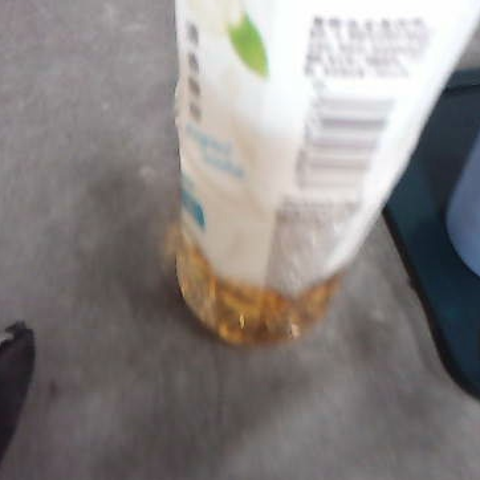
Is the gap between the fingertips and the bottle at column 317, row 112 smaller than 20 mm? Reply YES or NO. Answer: NO.
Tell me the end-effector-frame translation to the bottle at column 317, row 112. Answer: Right 10 mm, up 45 mm and forward 10 mm.
